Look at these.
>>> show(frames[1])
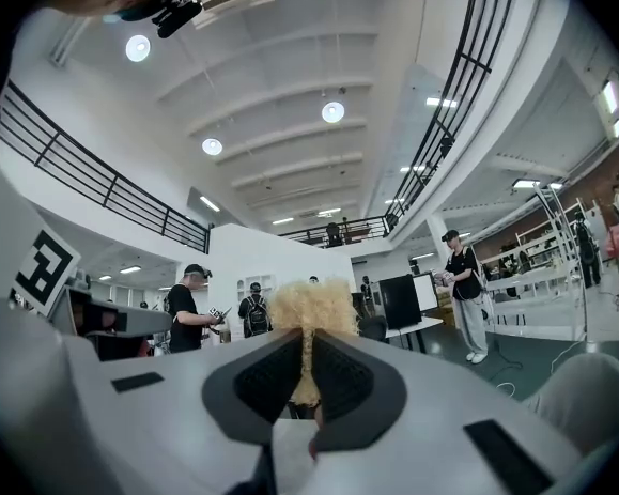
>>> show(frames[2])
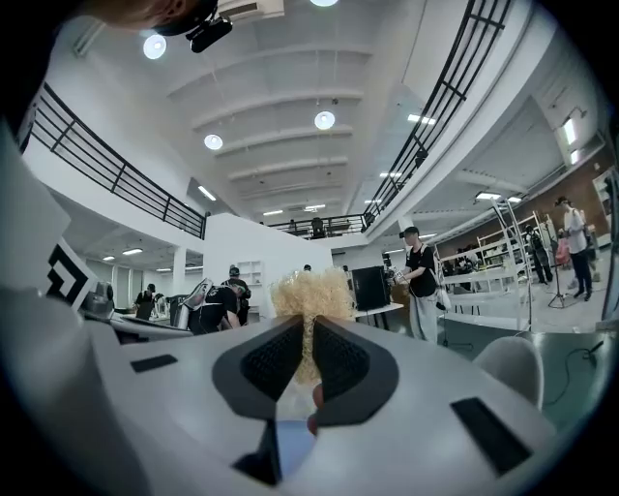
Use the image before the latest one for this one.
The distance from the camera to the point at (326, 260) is three hundred sixty-nine centimetres.
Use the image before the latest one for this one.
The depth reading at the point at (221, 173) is four hundred seventy-six centimetres.
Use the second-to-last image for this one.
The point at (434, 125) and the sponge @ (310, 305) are three hundred eighty-three centimetres apart.
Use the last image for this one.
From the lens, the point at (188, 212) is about three hundred forty-three centimetres away.
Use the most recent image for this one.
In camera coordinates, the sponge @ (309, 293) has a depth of eleven centimetres.
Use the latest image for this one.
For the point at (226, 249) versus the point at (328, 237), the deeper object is the point at (328, 237).
